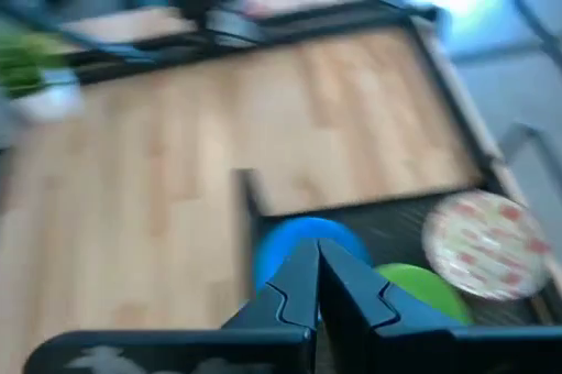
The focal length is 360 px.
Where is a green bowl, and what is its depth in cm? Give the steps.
Pixel: (419, 282)
Edge pixels: (387, 264), (469, 310)
Size in pixels = sqrt((469 - 387)^2 + (310 - 264)^2) = 94 px
Real size: about 11.0 cm
Distance from the camera = focal length * real size / size in pixels = 360 * 11.0 / 94 = 42.1 cm
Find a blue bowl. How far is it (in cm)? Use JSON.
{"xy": [299, 229], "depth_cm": 43.9}
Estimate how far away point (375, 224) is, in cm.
48.7
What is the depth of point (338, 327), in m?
0.084
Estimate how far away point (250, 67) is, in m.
0.637
